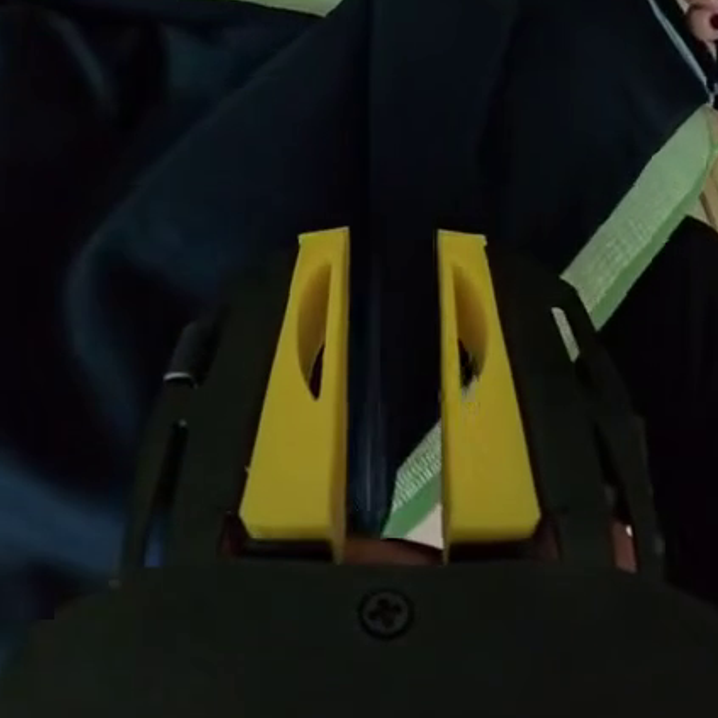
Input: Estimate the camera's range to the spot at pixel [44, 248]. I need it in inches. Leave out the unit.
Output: 7.0
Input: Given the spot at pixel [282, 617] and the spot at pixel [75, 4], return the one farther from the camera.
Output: spot at pixel [75, 4]
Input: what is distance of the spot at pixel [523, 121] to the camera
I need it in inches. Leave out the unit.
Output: 12.7
